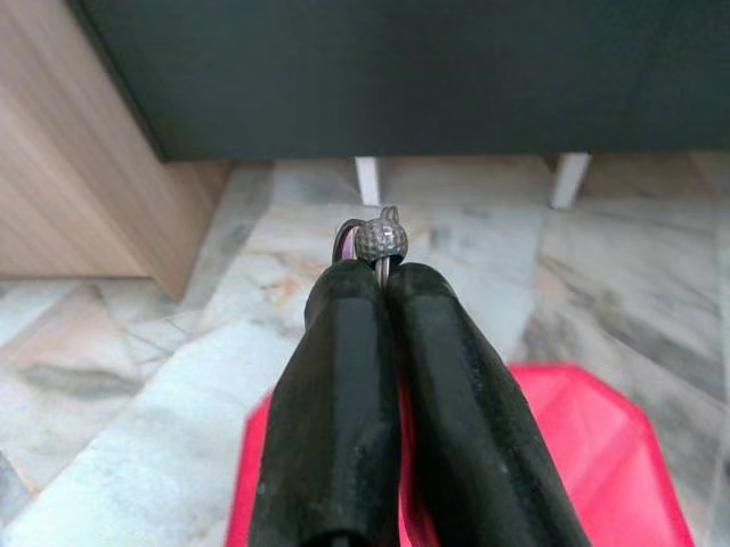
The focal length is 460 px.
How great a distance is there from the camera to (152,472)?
2.416 feet

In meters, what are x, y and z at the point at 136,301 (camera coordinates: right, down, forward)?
(-0.466, 0.064, 0.941)

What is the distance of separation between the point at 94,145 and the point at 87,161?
3.0 centimetres

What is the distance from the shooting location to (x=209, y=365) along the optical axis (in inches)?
32.96

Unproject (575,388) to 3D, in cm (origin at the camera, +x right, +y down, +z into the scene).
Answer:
(13.7, 7.6, 29.6)

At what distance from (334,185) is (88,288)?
57.8 cm

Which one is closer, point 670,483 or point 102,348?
point 670,483

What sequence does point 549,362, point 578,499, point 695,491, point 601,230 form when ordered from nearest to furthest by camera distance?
point 578,499 → point 695,491 → point 549,362 → point 601,230

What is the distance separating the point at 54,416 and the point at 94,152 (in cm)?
47.6

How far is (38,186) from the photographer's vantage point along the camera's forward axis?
672mm

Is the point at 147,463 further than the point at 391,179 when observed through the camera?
No

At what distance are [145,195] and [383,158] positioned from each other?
21.26 inches

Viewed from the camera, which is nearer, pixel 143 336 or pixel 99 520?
pixel 99 520

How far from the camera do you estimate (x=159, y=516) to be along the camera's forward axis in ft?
2.280

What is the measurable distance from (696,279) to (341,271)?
96.4cm

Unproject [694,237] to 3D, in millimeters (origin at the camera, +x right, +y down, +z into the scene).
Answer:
(636, -63, 878)

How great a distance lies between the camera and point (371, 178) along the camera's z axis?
957 millimetres

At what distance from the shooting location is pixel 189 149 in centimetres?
82.0

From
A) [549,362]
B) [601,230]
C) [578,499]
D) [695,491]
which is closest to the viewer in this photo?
[578,499]

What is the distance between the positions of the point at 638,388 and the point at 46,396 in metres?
1.026

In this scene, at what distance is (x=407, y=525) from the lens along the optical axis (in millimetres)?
66

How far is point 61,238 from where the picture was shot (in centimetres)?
78.1

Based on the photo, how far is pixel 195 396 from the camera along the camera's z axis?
0.806 metres
